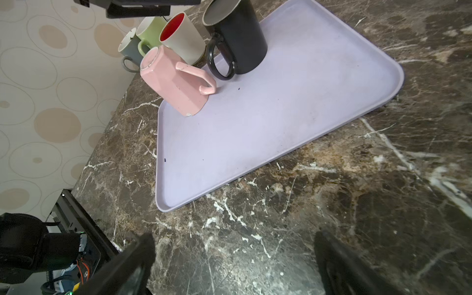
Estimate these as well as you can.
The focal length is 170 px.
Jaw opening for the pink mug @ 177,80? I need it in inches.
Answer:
2.8 in
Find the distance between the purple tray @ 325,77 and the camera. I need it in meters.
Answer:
0.230 m
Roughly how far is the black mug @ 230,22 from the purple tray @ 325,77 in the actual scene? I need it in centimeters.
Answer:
15.7 cm
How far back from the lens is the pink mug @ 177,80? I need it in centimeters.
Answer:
28.8 cm
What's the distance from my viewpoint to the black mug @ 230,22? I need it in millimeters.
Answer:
243 mm
